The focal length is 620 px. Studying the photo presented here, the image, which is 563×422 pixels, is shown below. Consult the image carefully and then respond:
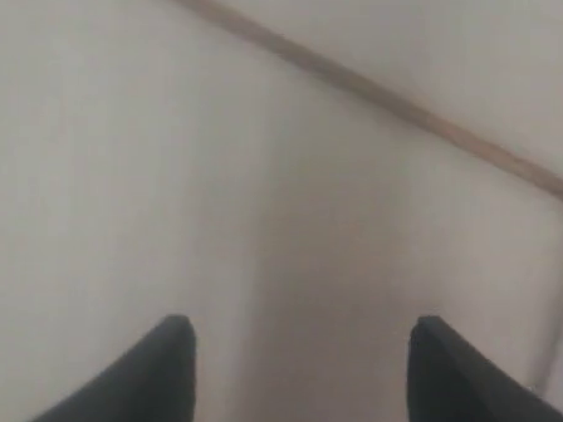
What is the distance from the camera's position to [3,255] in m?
0.246

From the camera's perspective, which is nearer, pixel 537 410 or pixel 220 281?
pixel 537 410

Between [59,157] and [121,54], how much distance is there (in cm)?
4.6

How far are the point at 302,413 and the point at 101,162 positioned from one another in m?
0.129

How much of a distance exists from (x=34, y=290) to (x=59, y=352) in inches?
1.04

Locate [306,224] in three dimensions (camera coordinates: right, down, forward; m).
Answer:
(0.010, 0.005, 0.246)

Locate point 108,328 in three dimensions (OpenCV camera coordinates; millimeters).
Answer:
(-68, 47, 250)

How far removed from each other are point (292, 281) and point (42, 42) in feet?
0.435

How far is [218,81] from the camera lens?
241mm

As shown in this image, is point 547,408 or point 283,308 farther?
point 283,308

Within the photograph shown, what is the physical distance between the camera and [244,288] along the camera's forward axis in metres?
0.249

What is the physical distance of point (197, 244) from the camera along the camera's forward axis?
0.247 m

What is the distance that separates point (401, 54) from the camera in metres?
0.241

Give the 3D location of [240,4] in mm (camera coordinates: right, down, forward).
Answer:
(-16, -79, 238)

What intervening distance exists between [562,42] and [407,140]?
2.82 inches

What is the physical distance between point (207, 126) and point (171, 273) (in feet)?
0.197

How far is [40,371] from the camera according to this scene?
0.824 ft

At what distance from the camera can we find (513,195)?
0.806 feet

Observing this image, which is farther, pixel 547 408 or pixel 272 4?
pixel 272 4

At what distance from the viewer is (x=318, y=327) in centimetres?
25.0

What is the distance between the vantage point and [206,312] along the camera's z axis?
249 mm
